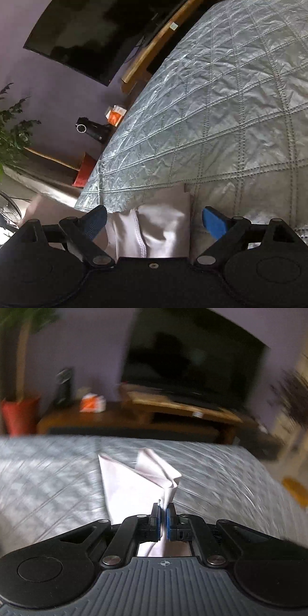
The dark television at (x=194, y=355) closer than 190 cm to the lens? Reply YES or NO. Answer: YES.
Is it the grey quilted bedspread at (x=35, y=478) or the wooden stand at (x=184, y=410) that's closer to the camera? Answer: The grey quilted bedspread.
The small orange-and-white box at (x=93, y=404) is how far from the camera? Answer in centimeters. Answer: 85.1 cm.
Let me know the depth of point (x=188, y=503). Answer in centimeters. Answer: 34.9 cm.
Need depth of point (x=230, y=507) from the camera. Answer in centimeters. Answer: 36.4 cm.
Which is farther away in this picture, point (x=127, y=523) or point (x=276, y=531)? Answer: Point (x=276, y=531).
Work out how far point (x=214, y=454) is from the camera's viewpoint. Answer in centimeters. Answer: 54.7 cm.
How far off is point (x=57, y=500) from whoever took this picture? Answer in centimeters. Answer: 27.7 cm.
